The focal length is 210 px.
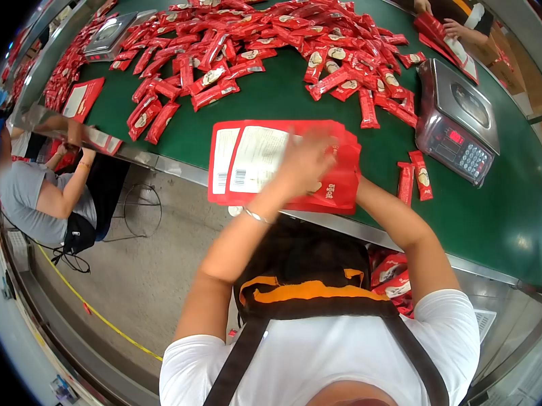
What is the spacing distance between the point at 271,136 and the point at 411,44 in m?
0.69

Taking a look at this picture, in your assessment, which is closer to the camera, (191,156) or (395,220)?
(395,220)

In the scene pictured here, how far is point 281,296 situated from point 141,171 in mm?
1280

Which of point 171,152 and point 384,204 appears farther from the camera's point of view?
point 171,152

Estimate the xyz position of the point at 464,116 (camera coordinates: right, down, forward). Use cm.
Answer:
(53.7, -24.8, 35.2)

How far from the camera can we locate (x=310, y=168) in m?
0.34

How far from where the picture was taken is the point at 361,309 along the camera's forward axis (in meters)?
0.24

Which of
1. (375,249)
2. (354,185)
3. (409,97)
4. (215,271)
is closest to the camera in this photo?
(215,271)

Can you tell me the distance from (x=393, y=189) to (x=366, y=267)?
9.53 inches

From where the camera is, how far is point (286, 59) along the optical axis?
19.87 inches

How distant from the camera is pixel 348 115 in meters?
0.49

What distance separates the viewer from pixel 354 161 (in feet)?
1.32

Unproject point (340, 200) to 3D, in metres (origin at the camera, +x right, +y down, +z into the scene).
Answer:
(0.143, -0.004, 0.414)

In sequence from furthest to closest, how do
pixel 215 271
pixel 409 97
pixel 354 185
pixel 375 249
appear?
pixel 375 249
pixel 409 97
pixel 354 185
pixel 215 271

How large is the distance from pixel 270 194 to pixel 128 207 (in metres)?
1.29

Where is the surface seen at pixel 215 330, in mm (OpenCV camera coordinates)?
(-85, 185, 255)

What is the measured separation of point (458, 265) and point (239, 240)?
27.75 inches

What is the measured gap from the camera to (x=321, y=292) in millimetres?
280

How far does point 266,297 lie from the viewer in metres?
0.29

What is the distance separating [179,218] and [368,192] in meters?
1.09

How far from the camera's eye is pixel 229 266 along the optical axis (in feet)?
1.14

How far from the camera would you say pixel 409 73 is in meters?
0.48
